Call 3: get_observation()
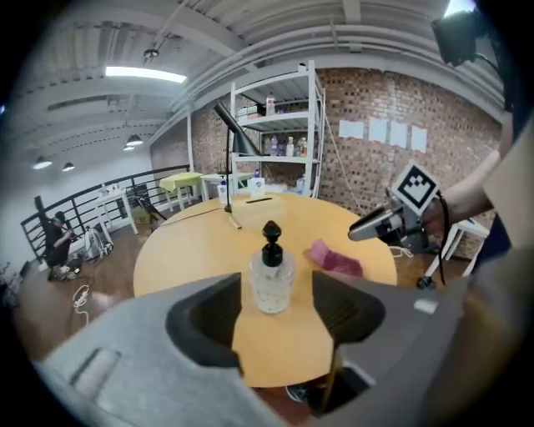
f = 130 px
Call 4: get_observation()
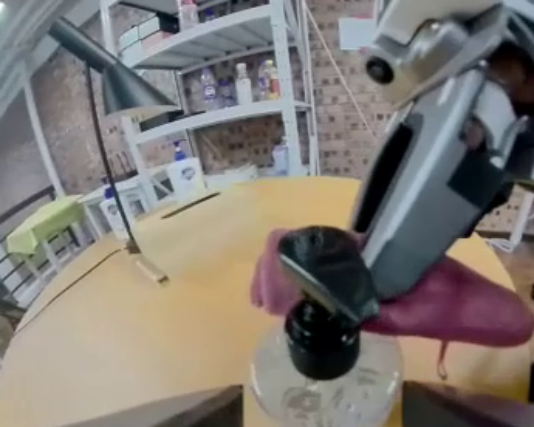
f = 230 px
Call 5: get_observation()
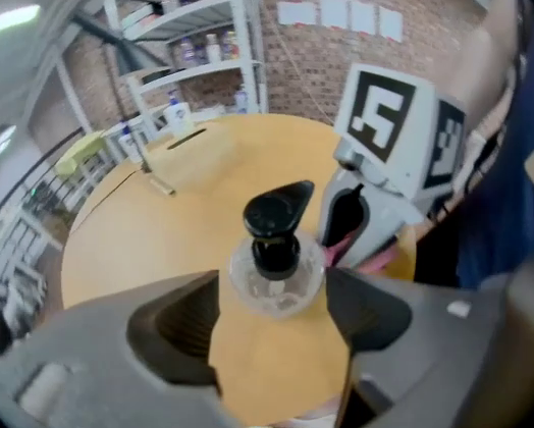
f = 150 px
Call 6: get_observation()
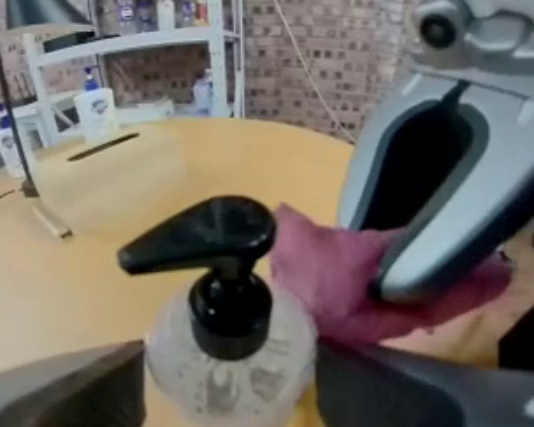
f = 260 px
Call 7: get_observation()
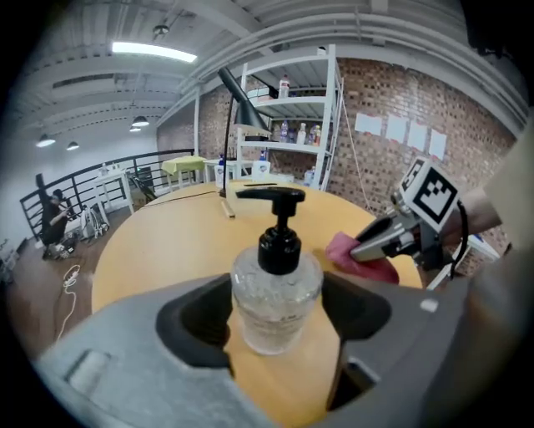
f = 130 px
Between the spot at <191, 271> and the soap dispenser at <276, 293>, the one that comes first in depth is the soap dispenser at <276, 293>.
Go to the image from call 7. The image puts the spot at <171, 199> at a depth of 16.9 inches.
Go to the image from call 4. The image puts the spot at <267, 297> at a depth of 4.5 inches.
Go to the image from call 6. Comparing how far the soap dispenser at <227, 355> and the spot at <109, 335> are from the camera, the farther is the spot at <109, 335>.
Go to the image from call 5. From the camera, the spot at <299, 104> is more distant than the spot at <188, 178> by 35.6 inches.
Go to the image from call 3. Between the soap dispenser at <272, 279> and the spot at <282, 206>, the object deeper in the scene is the spot at <282, 206>.
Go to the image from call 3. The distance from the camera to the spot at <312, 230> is 18.3 inches.
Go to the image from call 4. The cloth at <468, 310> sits 3.4 inches from the camera.
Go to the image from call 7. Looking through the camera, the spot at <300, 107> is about 37.4 inches away.
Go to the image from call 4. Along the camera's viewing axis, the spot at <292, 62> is 54.6 inches out.
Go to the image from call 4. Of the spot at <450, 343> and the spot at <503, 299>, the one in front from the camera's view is the spot at <503, 299>.
